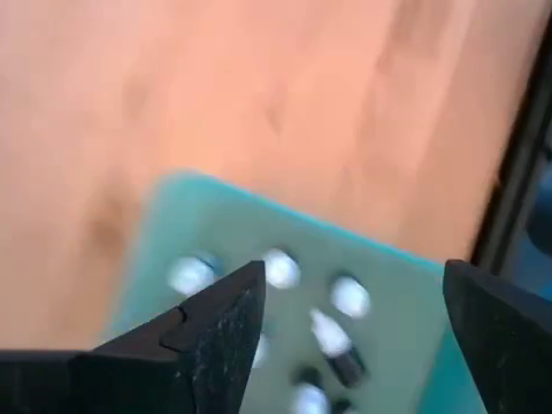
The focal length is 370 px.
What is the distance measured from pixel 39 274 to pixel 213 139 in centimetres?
13.2

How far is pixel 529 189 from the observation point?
0.733 feet

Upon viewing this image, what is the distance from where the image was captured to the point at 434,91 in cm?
23.0

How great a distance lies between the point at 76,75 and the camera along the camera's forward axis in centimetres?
23.6

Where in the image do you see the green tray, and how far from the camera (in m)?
(421, 311), 0.228 m

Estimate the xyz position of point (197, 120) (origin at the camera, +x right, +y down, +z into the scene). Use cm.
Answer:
(-4.8, -5.3, 23.4)

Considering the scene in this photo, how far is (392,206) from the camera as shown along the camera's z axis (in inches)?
9.04

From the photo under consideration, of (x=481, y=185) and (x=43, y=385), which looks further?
(x=481, y=185)

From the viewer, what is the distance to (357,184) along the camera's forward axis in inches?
9.06

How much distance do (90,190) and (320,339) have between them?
0.546 ft

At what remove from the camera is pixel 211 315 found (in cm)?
7.2

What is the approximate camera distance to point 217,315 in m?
0.073

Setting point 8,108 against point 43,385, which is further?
point 8,108

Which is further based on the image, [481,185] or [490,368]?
[481,185]

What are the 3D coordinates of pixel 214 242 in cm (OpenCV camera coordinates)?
(-3.7, 2.2, 23.2)

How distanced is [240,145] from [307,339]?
0.127m

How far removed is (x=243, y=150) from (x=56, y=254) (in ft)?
0.422

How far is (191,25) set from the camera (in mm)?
234

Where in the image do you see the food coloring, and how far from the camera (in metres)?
[329, 334], 0.222 metres
